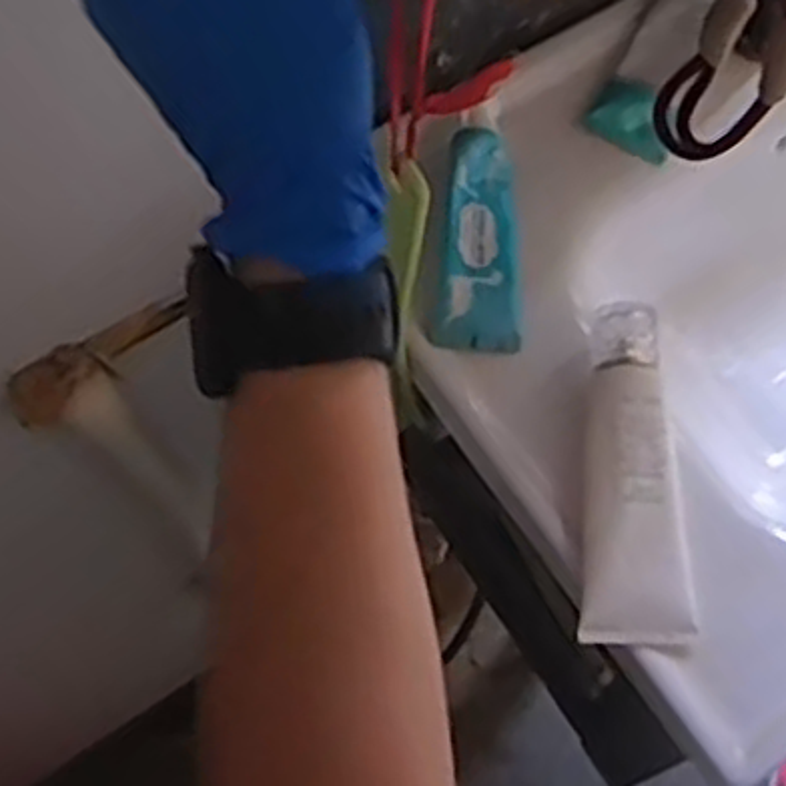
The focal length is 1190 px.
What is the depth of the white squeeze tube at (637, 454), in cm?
60.4
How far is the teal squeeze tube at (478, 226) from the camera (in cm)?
65.9
